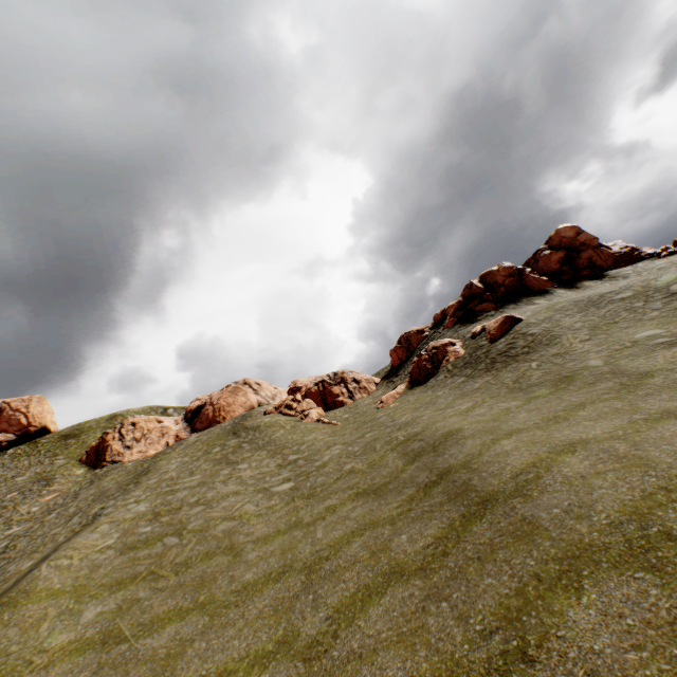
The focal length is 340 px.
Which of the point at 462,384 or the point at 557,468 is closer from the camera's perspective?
the point at 557,468

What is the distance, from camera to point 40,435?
211 ft

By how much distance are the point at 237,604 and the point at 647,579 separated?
10.3 m

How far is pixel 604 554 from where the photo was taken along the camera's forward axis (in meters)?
5.70

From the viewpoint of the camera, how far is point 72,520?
986 inches

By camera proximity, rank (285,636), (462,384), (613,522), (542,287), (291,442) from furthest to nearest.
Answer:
(542,287)
(291,442)
(462,384)
(285,636)
(613,522)

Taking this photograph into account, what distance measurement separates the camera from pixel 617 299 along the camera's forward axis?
73.8 ft

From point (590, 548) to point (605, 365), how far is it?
12.5 m

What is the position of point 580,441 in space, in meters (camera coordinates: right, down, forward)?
(6.71, 2.86, 9.39)

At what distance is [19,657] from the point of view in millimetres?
10445

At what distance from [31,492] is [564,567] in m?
51.1

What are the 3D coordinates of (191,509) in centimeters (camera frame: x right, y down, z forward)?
(-837, 976, 1934)

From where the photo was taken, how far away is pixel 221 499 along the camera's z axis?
64.7ft

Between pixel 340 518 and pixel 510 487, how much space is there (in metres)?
6.80

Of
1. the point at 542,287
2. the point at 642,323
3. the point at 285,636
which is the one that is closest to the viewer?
the point at 285,636

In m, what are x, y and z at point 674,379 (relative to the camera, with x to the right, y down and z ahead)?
(11.65, 1.41, 11.74)

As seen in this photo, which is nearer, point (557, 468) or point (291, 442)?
point (557, 468)

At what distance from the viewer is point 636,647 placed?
4332mm

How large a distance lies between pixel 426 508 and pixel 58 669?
11623 mm

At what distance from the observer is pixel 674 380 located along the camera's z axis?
11.7 meters

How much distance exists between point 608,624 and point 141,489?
2918 centimetres

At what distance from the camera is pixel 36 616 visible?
1229cm

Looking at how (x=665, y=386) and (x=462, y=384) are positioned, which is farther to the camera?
(x=462, y=384)
